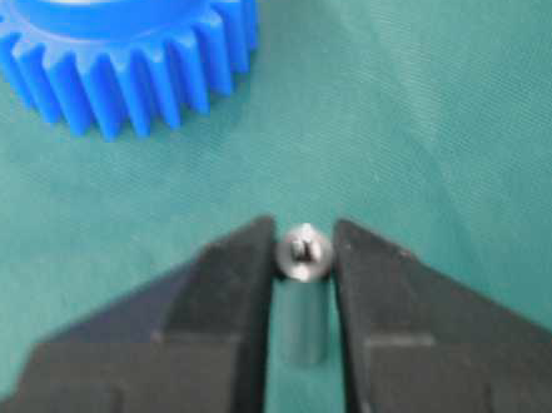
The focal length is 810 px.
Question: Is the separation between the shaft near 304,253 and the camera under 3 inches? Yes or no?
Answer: no

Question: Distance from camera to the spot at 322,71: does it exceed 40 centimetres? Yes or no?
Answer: no

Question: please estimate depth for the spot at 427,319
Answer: approximately 10.2 centimetres

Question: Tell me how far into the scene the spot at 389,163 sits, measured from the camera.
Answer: approximately 22.6 centimetres

